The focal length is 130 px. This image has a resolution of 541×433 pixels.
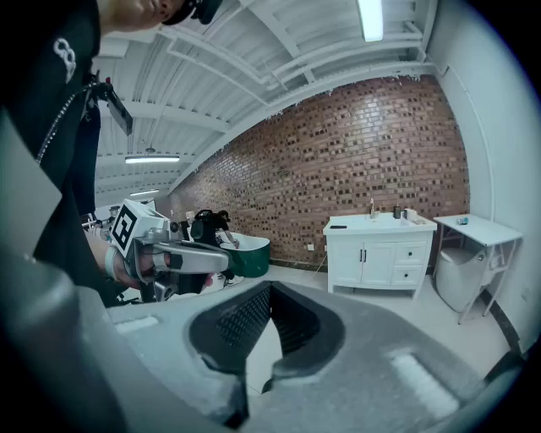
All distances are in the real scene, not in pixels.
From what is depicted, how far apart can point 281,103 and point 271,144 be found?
0.679m

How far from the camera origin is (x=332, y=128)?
128.9cm

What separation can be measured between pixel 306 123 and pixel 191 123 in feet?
6.601

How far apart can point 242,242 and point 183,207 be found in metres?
3.324

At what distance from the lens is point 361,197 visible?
4.251 ft

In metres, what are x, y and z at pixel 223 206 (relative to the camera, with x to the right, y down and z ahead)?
(-1.057, -0.246, 2.737)

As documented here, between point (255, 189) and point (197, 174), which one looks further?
point (197, 174)

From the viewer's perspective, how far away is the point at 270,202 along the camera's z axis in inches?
79.97

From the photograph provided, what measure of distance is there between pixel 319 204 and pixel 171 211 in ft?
20.993

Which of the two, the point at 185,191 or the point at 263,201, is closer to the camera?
the point at 263,201

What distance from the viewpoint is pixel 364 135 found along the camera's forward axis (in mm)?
1112

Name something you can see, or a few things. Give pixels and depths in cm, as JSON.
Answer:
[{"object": "cabinet", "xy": [377, 257], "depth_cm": 92.4}]

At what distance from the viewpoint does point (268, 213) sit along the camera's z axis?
82.49 inches

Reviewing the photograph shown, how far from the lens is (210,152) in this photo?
2691 millimetres

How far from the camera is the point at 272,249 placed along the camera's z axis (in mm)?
2201

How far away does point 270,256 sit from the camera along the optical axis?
7.429 ft

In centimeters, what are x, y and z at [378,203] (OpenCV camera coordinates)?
(122.5, -16.4, 119.7)

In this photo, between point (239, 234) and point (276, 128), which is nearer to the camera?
point (276, 128)
